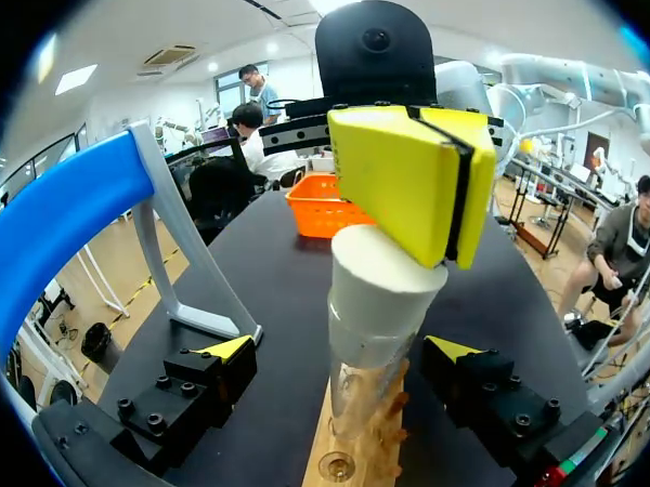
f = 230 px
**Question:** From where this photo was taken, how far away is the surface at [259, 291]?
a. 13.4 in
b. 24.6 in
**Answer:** a

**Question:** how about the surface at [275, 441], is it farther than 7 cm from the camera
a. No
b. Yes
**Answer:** b

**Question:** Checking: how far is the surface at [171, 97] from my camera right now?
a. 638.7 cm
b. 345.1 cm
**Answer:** b

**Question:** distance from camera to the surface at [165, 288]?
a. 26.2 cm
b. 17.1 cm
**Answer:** a

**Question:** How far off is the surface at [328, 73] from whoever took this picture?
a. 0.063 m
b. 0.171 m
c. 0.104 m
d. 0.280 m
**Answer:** c

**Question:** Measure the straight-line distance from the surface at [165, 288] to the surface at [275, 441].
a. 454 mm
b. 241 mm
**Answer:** b

